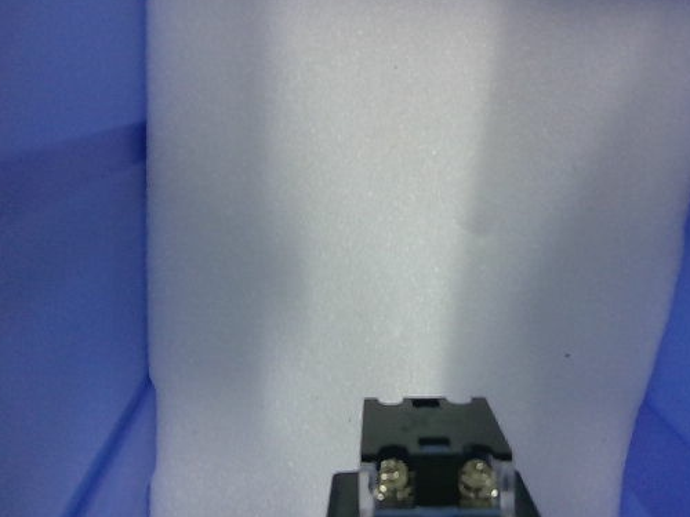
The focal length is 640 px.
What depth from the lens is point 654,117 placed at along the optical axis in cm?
19.7

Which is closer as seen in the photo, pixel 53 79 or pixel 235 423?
pixel 53 79

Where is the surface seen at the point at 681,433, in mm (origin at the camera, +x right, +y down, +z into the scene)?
(110, 58, 204)

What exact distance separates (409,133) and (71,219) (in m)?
0.10

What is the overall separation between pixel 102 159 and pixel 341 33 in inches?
2.97

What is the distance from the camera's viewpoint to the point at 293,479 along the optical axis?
8.89 inches

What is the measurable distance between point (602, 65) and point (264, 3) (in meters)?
0.10

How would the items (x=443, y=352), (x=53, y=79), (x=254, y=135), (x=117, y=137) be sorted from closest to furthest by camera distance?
(x=53, y=79) < (x=117, y=137) < (x=254, y=135) < (x=443, y=352)

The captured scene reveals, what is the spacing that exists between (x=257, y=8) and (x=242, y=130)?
1.34 inches

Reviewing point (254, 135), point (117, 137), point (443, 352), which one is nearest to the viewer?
point (117, 137)

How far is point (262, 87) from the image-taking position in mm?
190

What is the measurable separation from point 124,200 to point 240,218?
0.116ft

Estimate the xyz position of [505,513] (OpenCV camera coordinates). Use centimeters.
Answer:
(3.1, 4.9, 12.0)

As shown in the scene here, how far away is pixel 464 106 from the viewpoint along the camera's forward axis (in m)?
0.19

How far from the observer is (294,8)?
0.607 feet

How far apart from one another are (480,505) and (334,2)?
139 millimetres

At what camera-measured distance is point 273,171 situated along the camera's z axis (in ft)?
0.65

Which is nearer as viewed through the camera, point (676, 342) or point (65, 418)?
point (65, 418)

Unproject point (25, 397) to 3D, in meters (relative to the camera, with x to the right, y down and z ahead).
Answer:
(-0.063, 0.028, 0.129)

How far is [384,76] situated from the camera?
0.19 meters

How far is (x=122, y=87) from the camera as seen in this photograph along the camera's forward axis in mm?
171

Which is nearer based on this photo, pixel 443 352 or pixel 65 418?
pixel 65 418

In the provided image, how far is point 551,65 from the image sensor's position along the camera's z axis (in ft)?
0.63
